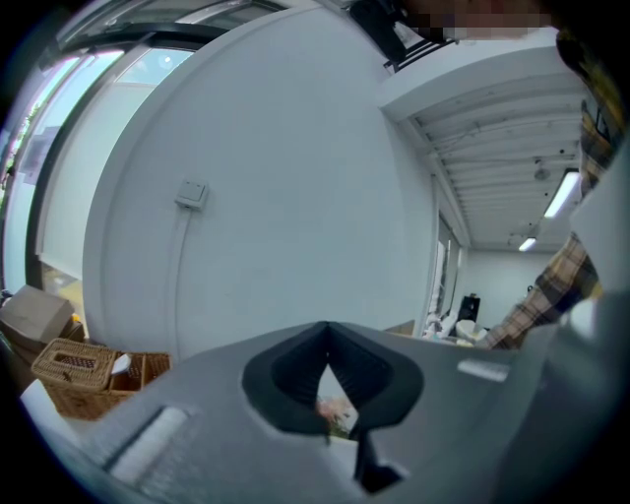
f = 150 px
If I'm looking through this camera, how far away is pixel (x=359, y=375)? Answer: 6.9 cm
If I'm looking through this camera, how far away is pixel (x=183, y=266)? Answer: 36.8 cm
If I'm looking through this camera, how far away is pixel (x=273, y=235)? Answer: 53.1 cm
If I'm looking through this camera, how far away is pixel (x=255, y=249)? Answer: 49.7 cm
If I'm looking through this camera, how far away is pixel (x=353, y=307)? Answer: 79.2 cm
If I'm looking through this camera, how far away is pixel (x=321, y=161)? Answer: 63.4 cm
